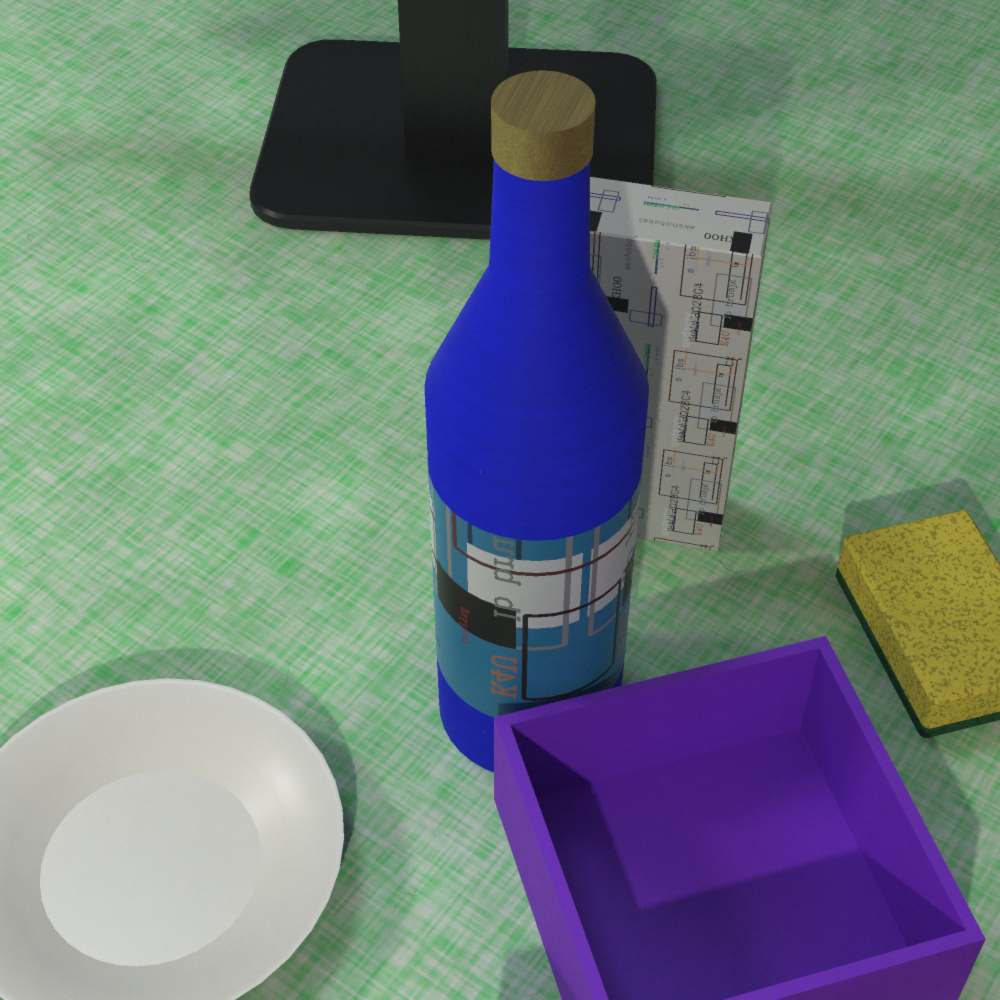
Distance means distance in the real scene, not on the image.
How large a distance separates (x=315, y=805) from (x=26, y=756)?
0.119 metres

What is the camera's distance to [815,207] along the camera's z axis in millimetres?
930

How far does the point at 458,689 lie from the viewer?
26.10 inches

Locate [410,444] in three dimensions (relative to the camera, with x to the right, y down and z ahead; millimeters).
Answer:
(-43, -27, 812)

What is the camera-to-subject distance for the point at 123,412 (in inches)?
32.51

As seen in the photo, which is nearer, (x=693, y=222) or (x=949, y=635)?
(x=693, y=222)

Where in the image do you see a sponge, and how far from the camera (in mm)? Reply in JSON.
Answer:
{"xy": [930, 616], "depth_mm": 708}

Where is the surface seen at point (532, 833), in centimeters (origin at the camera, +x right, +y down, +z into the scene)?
(1.2, 12.0, 60.9)

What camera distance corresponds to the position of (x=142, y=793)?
67.9 centimetres

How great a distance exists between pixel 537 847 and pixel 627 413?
163 mm

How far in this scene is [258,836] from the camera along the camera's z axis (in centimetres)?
66.6

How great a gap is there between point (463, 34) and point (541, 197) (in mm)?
413

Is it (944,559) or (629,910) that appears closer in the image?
(629,910)

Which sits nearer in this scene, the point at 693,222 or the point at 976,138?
the point at 693,222

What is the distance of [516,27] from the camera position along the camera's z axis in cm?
104.6

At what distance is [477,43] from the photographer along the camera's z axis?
882 mm

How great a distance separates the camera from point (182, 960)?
0.630 m

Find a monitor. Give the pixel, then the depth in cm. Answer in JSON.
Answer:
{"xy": [442, 141], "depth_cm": 93.0}

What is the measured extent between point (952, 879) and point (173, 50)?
0.694 m
